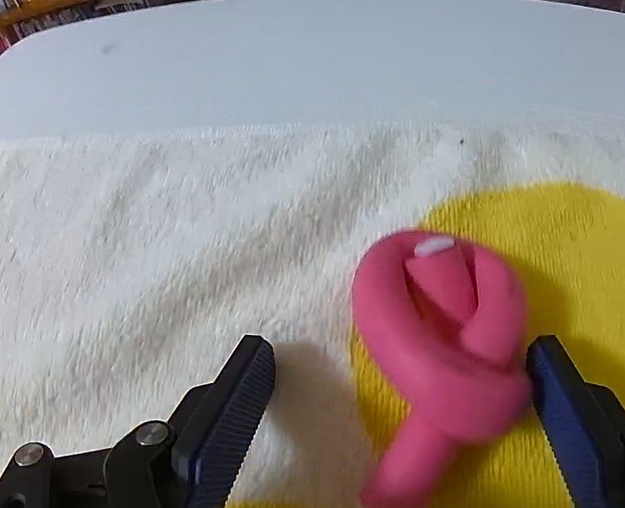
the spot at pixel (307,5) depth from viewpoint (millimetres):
240
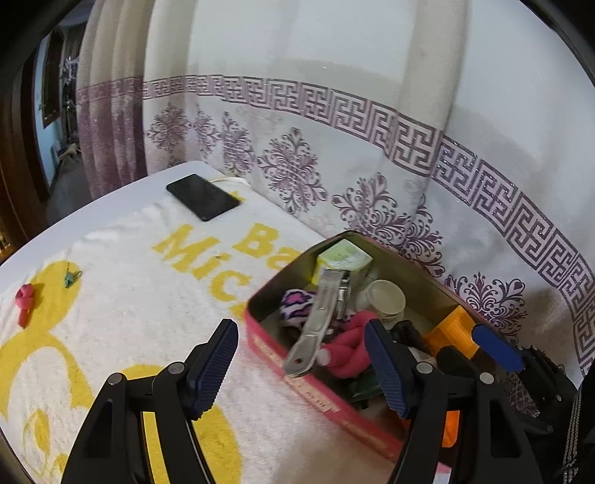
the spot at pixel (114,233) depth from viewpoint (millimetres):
287
